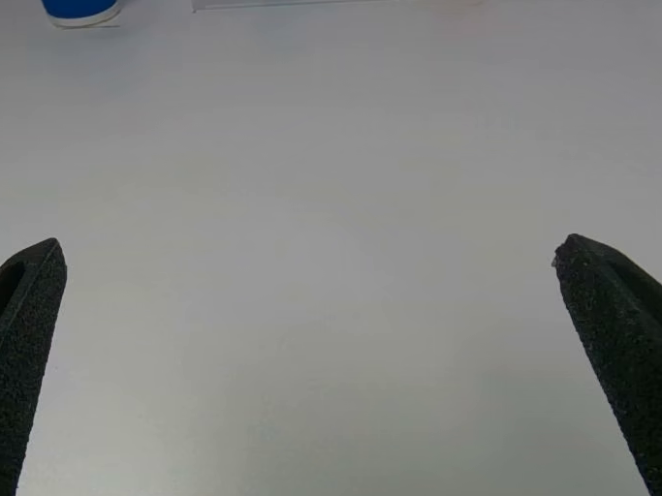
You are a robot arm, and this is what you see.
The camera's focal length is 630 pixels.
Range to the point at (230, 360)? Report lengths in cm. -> About 26.2 cm.
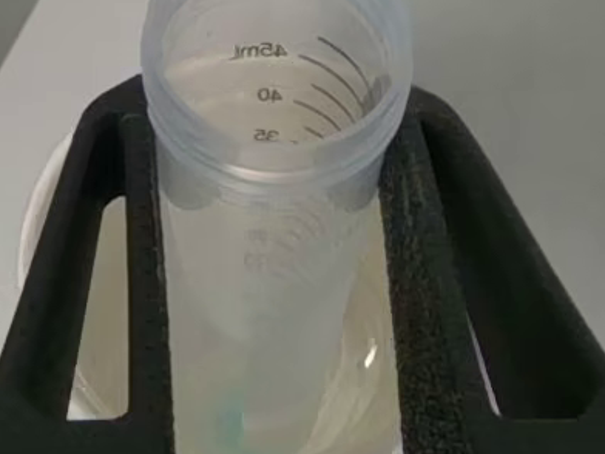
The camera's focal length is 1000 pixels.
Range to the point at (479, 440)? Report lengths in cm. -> About 8.1 cm.
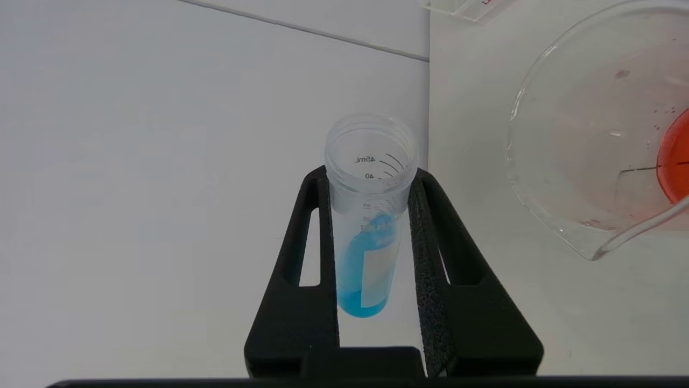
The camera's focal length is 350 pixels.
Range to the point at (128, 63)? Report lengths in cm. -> About 31.9 cm.
